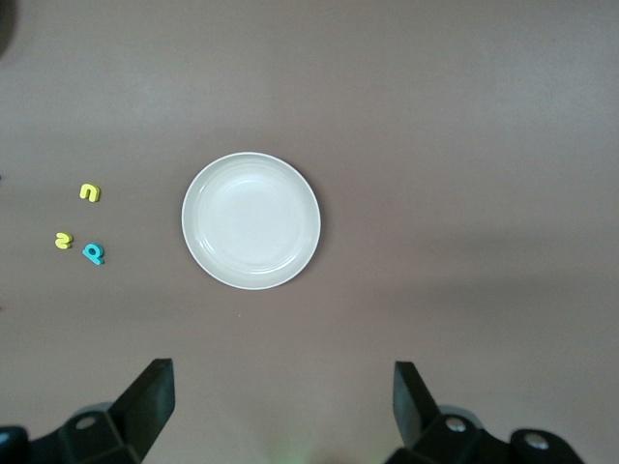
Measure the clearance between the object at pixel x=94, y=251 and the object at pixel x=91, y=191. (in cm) About 6.3 cm
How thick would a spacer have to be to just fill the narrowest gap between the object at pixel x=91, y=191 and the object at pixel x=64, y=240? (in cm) About 6.2 cm
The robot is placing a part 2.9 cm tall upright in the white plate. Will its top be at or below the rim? No
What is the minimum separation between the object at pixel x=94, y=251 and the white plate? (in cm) About 14.0 cm
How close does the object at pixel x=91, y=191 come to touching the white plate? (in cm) About 13.4 cm
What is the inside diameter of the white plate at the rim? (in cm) About 18.7 cm
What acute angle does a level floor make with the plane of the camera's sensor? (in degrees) About 12 degrees
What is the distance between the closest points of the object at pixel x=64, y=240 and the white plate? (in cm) About 18.3 cm
